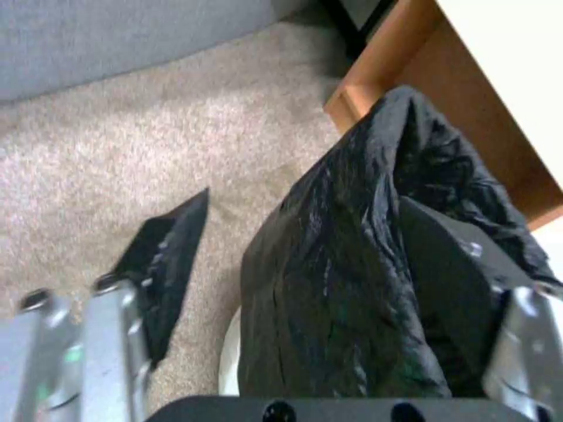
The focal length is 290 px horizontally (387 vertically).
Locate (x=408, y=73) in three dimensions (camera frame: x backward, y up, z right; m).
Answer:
(-0.853, 0.308, 0.385)

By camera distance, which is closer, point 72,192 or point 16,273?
point 16,273

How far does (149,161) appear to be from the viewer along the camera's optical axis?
40.8cm

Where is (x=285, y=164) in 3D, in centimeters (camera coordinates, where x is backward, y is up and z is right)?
(-57.3, 6.8, 1.1)

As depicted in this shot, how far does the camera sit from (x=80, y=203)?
1.105ft

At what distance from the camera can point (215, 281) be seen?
39.5 cm

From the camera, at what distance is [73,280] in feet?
0.996

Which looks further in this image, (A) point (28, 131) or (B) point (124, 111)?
(B) point (124, 111)

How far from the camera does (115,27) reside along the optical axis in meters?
0.332

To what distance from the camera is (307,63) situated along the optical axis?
2.579 feet

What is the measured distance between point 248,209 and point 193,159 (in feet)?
0.349

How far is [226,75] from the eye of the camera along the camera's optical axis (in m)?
0.575

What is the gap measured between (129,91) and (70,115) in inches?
3.47

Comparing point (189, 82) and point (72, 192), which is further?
point (189, 82)

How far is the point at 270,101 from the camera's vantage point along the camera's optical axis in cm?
62.5

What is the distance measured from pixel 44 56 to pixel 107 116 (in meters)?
0.106

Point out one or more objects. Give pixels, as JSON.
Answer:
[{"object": "bin", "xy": [328, 282]}]

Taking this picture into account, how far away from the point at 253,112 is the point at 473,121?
0.606 m
